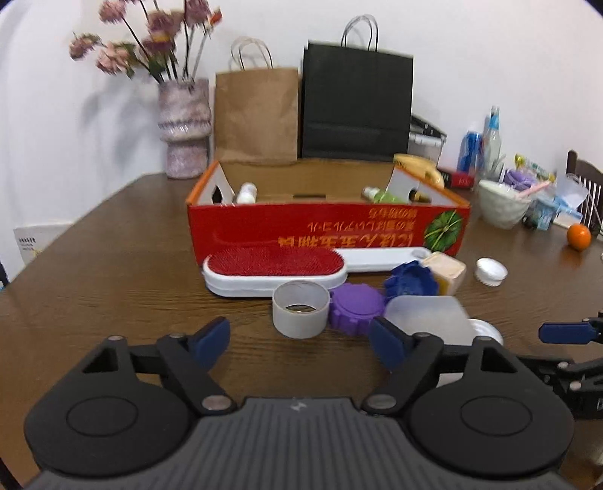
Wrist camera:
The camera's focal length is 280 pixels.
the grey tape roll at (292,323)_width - 4 centimetres.
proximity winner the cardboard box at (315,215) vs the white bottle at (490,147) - The cardboard box.
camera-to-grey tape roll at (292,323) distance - 20 centimetres.
